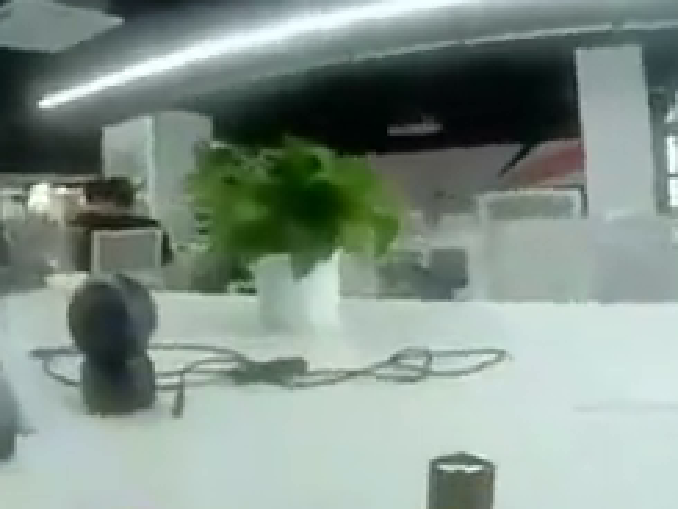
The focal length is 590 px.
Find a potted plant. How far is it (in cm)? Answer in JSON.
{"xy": [297, 203], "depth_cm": 87.8}
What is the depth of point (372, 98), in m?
5.026
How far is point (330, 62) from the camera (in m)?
4.700
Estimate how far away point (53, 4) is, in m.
3.248
